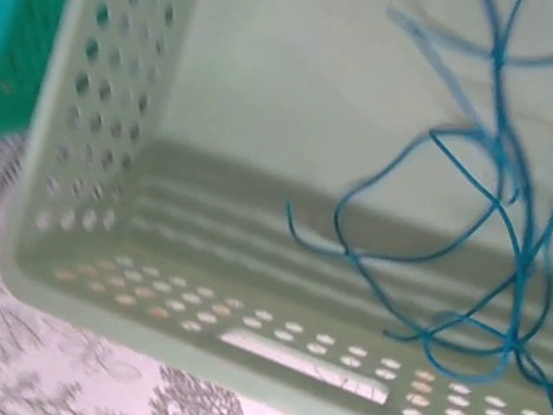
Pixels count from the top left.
1. What's the camera depth reading for the point at column 113, row 370, in cm? Write numbers in words.
thirty-three centimetres
2. Tell me the distance from the viewpoint to the point at column 26, row 98. Answer in cm. Write numbers in words.
twenty-six centimetres
3. Is the point at column 396, row 184 at less than 50 centimetres from the camera? Reply YES or NO.
YES
4. does the point at column 52, row 272 exceed 49 centimetres in distance from the camera
Reply YES or NO.
NO
5. How far is the point at column 370, row 269 from me, looking through this camera, in cm? Write numbers in words.
twenty-nine centimetres
6. Find the distance between the point at column 412, row 311 and the camera. Answer in cm. Write numbers in words.
twenty-eight centimetres
7. Given 70 centimetres, is the point at column 410, row 298 nearer the camera than that? Reply YES or NO.
YES
